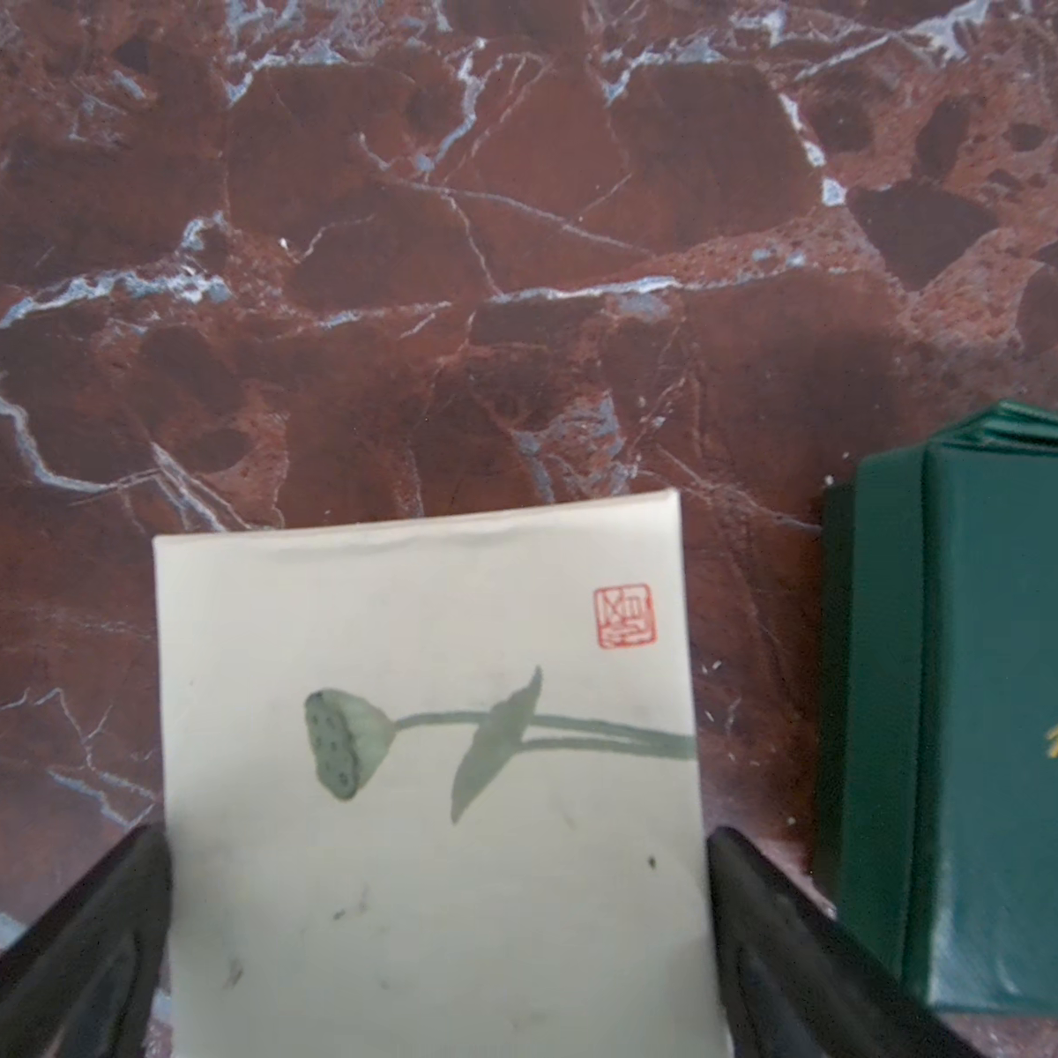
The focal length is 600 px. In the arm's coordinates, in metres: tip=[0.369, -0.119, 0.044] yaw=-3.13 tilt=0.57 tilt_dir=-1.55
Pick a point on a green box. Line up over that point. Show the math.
Green box: at (1055, 865)
Spot straight below the gripper: (443, 863)
Gap right in the picture ~ 0.096 m
Gap up in the picture ~ 0.001 m
Picture right, in the arm's axes = (cos(yaw), sin(yaw)) = (cos(-3.13), sin(-3.13)) = (-1.000, -0.012)
Picture up, in the arm's axes = (-sin(yaw), cos(yaw)) = (0.012, -1.000)
Move = gap right * picture right + gap up * picture up = 0.096 * (-1.000, -0.012) + 0.001 * (0.012, -1.000) = (-0.096, -0.002) m
Target = tip + move = (0.369, -0.119) + (-0.096, -0.002) = (0.273, -0.121) m
Length of the move = sqrt((-0.096)**2 + (-0.002)**2) = 0.096 m
Lined up before the move (within 0.02 m)? 0.096 >= 0.02, so no
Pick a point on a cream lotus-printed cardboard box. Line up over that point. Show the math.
Cream lotus-printed cardboard box: at (426, 703)
Spot straight below the gripper: (443, 863)
Gap right in the picture ~ -0.003 m
Gap up in the picture ~ 0.025 m
Picture right, in the arm's axes = (cos(yaw), sin(yaw)) = (cos(-3.13), sin(-3.13)) = (-1.000, -0.012)
Picture up, in the arm's axes = (-sin(yaw), cos(yaw)) = (0.012, -1.000)
Move = gap right * picture right + gap up * picture up = -0.003 * (-1.000, -0.012) + 0.025 * (0.012, -1.000) = (0.003, -0.025) m
Target = tip + move = (0.369, -0.119) + (0.003, -0.025) = (0.372, -0.144) m
Length of the move = sqrt(0.003**2 + (-0.025)**2) = 0.025 m
Lined up before the move (within 0.02 m)? 0.025 >= 0.02, so no
